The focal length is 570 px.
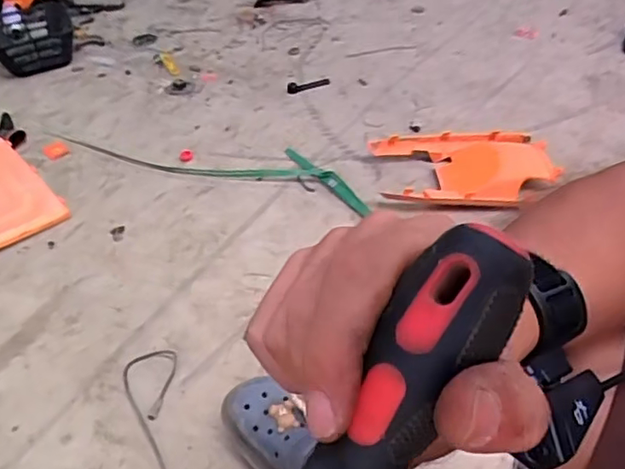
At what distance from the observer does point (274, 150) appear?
139.7 centimetres

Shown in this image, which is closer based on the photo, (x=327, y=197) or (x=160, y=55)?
(x=327, y=197)

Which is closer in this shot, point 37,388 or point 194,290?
point 37,388

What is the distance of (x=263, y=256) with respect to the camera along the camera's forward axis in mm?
1100

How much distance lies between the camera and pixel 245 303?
3.264ft

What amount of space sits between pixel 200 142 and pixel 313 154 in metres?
0.289

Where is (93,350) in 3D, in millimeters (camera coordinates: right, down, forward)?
(-363, 191, 921)

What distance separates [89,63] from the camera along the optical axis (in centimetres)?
180.9

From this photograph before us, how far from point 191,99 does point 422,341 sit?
156.8cm

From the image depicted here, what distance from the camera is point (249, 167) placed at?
132.3 centimetres

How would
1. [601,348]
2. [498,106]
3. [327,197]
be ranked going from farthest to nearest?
[498,106], [327,197], [601,348]

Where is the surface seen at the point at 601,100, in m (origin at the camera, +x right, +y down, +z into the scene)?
(0.751, -0.350, 1.555)

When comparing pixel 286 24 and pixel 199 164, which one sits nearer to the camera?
pixel 199 164

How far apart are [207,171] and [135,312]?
1.445 feet

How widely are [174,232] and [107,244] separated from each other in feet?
0.451

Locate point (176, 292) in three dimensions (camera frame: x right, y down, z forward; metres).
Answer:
(-0.248, 0.106, 1.026)

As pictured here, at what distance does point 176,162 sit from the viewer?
1.354 m

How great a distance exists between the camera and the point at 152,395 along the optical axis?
84.9cm

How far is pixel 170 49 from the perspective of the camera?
74.70 inches

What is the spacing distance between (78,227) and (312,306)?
1125 mm

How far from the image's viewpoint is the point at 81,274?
1.065 m

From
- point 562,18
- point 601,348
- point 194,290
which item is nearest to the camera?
point 601,348

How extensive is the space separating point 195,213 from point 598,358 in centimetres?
95.0
